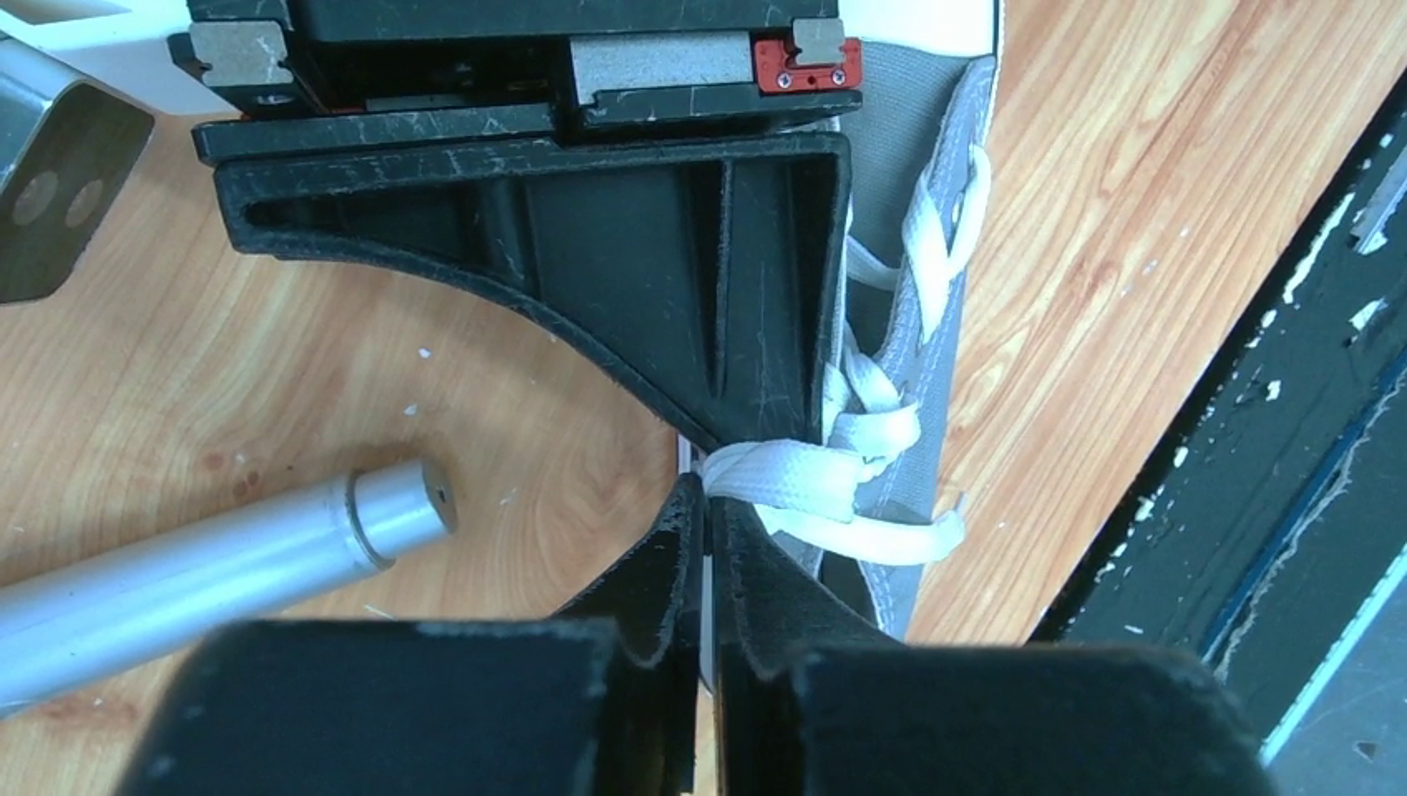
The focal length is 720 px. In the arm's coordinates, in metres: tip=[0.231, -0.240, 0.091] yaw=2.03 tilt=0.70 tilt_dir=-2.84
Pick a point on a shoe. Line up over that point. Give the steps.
Shoe: at (842, 496)
Spot straight below the gripper: (675, 407)
Offset right in the image ~ 0.023 m
Offset up in the image ~ 0.004 m
Image right, in the arm's axes = (cos(yaw), sin(yaw)) = (cos(2.03), sin(2.03)) = (-0.443, 0.896)
Image up, in the arm's axes = (-sin(yaw), cos(yaw)) = (-0.896, -0.443)
Move = offset right * image right + offset up * image up = 0.023 * (-0.443, 0.896) + 0.004 * (-0.896, -0.443) = (-0.014, 0.019) m
Target = tip + move = (0.231, -0.240) + (-0.014, 0.019) = (0.217, -0.221) m
Length of the move = sqrt((-0.014)**2 + 0.019**2) = 0.024 m
Lined up already (within 0.02 m)? 0.024 >= 0.02, so no
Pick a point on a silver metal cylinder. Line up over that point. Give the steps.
Silver metal cylinder: at (95, 617)
Spot straight below the gripper: (675, 407)
Offset right in the image ~ -0.154 m
Offset up in the image ~ -0.048 m
Image right, in the arm's axes = (cos(yaw), sin(yaw)) = (cos(2.03), sin(2.03)) = (-0.443, 0.896)
Image up, in the arm's axes = (-sin(yaw), cos(yaw)) = (-0.896, -0.443)
Move = offset right * image right + offset up * image up = -0.154 * (-0.443, 0.896) + (-0.048) * (-0.896, -0.443) = (0.111, -0.117) m
Target = tip + move = (0.231, -0.240) + (0.111, -0.117) = (0.342, -0.357) m
Length of the move = sqrt(0.111**2 + (-0.117)**2) = 0.161 m
Lined up already (within 0.02 m)? 0.161 >= 0.02, so no
